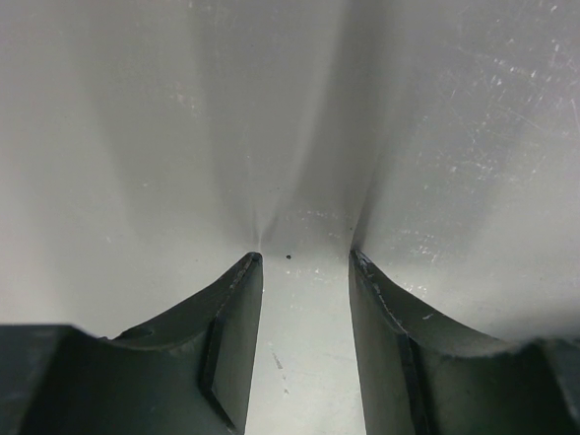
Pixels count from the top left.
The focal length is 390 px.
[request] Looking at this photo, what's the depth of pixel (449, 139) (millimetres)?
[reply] Close to 111 millimetres.
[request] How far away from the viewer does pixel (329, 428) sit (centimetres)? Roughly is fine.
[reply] Approximately 26 centimetres.
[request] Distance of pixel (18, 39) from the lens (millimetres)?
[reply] Close to 114 millimetres.
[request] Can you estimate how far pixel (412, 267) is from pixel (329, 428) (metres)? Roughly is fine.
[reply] The distance is about 0.16 metres.
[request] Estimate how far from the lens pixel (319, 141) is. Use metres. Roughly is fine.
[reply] Pixel (319, 141) sits about 0.12 metres away.
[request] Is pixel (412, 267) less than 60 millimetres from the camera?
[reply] no
